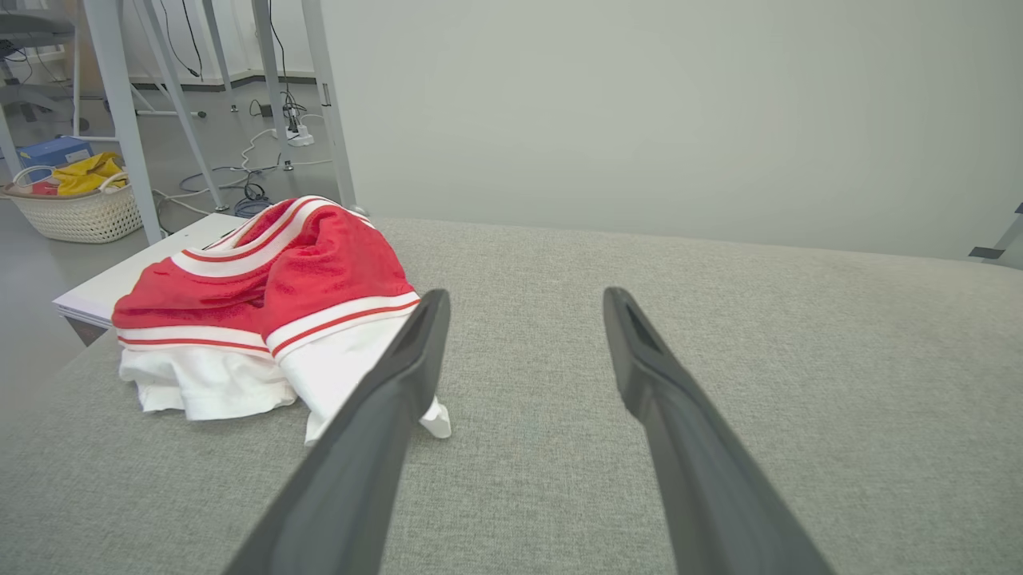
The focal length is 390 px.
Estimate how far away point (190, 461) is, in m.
0.21
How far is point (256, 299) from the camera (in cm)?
28.7
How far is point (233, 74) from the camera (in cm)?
269.3
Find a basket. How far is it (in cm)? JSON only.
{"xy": [76, 211], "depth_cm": 95.6}
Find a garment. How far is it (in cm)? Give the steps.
Position in the image: (264, 319)
Opposite edges: (185, 414), (340, 206)
Apparent size = sqrt((340 - 185)**2 + (414 - 206)**2) = 259 px
True size ~ 15.7 cm
Distance = focal length * true size / apparent size = 390 * 15.7 / 259 = 23.6 cm
